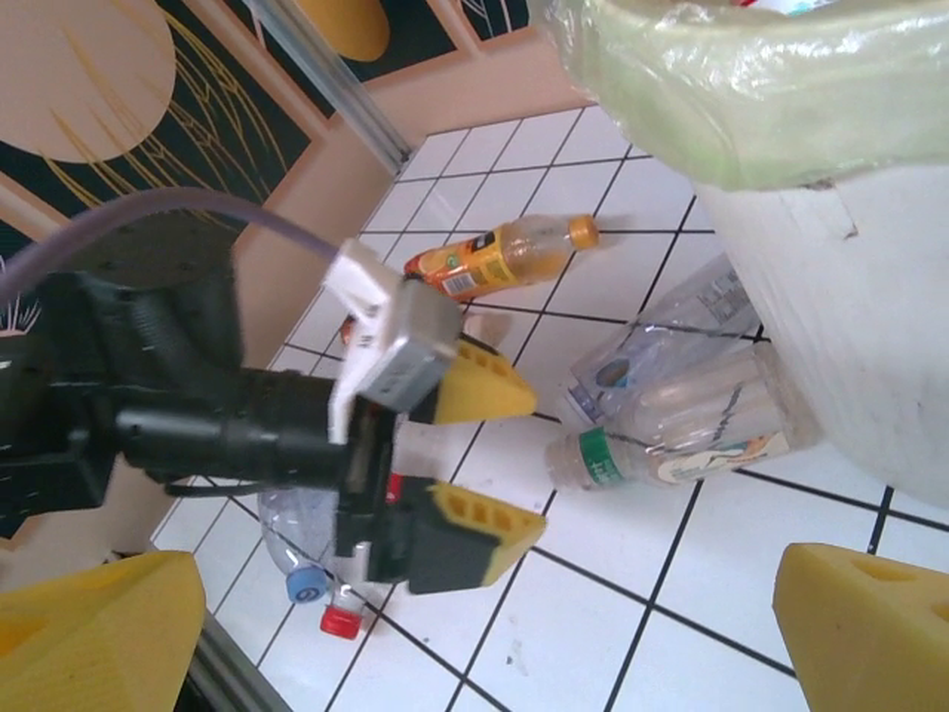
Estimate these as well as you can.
Distance, please: fingertips to the translucent yellowish plastic bag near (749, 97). (Unit: centimetres) Digits only.
11.9
